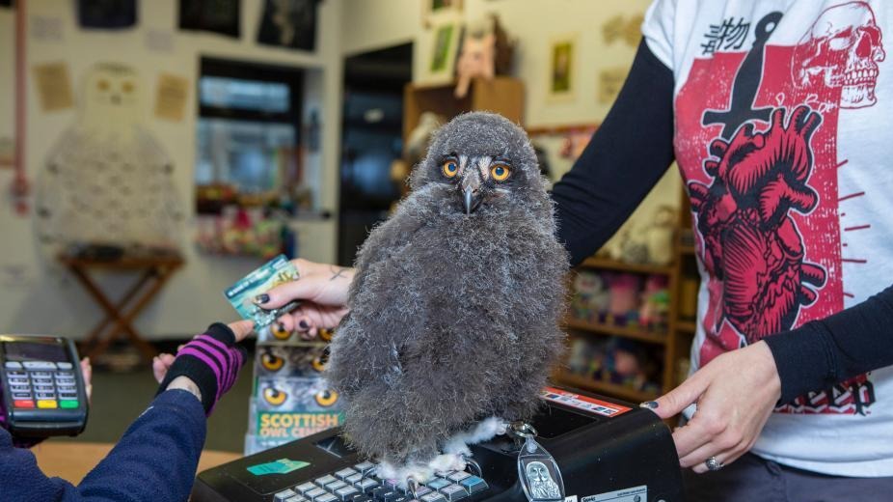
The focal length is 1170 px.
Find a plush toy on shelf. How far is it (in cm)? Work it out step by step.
Pixel: (482, 53)
Edge pixels: (459, 97), (499, 18)
Span in pixels = sqrt((499 - 459)^2 + (97 - 18)^2) = 89 px
Real span: about 27.0 cm
Depth = focal length * real span / span in pixels = 1170 * 27.0 / 89 = 354.9 cm
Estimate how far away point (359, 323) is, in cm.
127.8
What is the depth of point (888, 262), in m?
1.354
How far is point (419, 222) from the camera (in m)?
1.291
